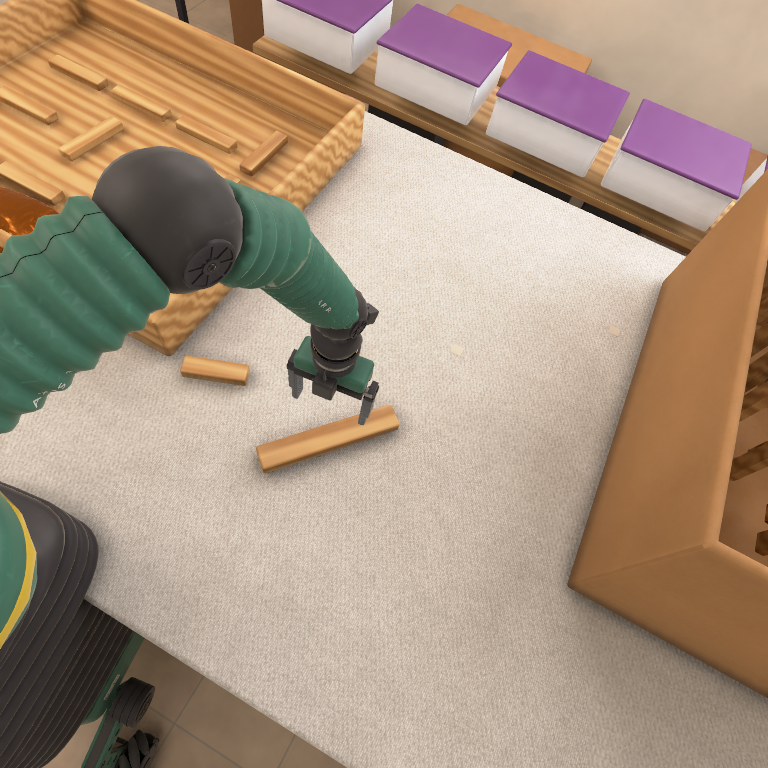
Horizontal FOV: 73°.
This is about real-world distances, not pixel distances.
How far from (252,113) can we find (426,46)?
54.0 centimetres

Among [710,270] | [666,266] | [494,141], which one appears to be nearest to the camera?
[710,270]

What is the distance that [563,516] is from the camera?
3.291ft

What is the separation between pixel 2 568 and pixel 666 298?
1.330 metres

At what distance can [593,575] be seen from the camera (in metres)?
0.853

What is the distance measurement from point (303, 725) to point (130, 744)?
0.777 metres

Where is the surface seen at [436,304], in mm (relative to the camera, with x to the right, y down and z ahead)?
(124, -188, 1211)

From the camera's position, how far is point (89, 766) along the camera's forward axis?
1139 mm

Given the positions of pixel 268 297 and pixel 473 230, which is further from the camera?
pixel 473 230

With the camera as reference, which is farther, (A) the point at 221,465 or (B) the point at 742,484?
(B) the point at 742,484

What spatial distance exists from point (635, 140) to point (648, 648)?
1248 mm

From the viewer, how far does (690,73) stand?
233.3 centimetres

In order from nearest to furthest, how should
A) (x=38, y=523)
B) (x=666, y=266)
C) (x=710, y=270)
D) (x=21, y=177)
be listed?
(x=38, y=523)
(x=710, y=270)
(x=21, y=177)
(x=666, y=266)

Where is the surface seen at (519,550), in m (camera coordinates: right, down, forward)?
(0.254, 0.312, 0.961)

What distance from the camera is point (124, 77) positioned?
143.5cm

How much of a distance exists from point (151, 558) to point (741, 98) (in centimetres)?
293.6

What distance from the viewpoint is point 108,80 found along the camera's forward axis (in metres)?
1.421

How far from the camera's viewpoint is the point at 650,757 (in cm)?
82.9

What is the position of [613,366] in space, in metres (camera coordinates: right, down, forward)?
(0.532, -0.041, 1.190)

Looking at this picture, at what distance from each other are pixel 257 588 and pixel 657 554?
62.5 cm

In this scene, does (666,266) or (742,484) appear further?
(666,266)

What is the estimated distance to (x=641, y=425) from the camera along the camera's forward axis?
0.982 meters

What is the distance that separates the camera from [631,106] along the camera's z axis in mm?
2549
